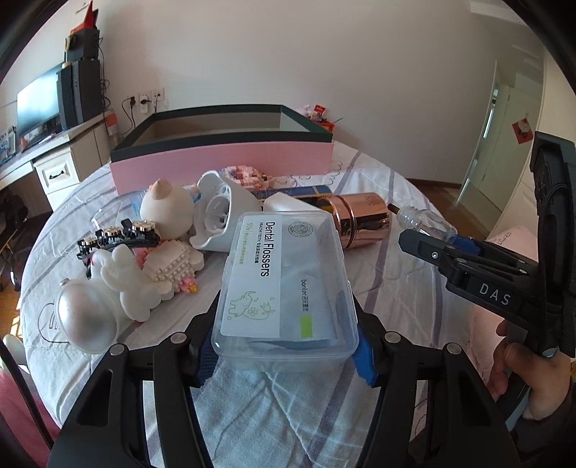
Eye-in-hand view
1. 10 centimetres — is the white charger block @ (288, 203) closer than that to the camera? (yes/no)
No
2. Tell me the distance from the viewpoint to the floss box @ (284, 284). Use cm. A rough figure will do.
10 centimetres from the camera.
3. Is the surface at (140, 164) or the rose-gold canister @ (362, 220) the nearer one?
The rose-gold canister @ (362, 220) is closer to the camera.
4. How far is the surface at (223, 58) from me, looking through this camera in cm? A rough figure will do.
Estimated at 97 centimetres.
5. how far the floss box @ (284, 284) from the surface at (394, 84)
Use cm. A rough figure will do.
197 centimetres or so.
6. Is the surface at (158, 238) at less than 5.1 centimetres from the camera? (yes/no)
No
